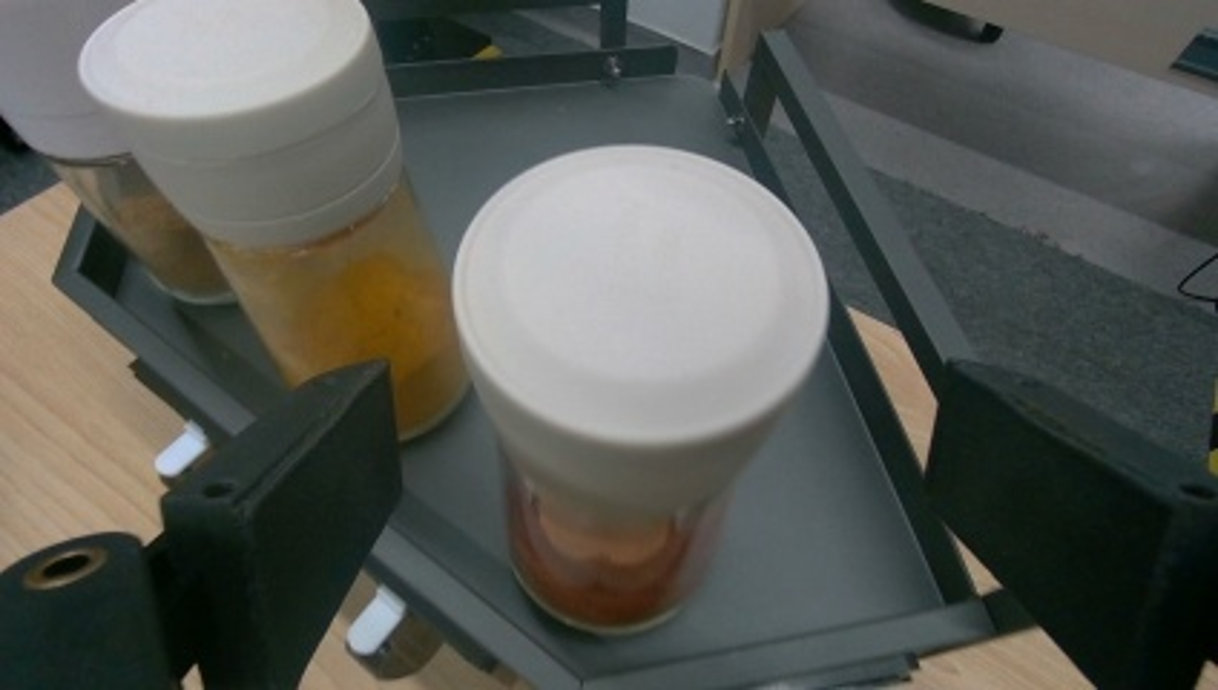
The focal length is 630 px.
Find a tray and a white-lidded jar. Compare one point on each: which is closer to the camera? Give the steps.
Tray: pixel (834, 596), depth ≈ 18.9 cm
White-lidded jar: pixel (239, 84), depth ≈ 11.1 cm
Depths: 11.1 < 18.9
Closer: white-lidded jar
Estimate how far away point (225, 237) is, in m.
0.133
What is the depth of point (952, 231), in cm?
126.2
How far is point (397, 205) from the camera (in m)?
0.150
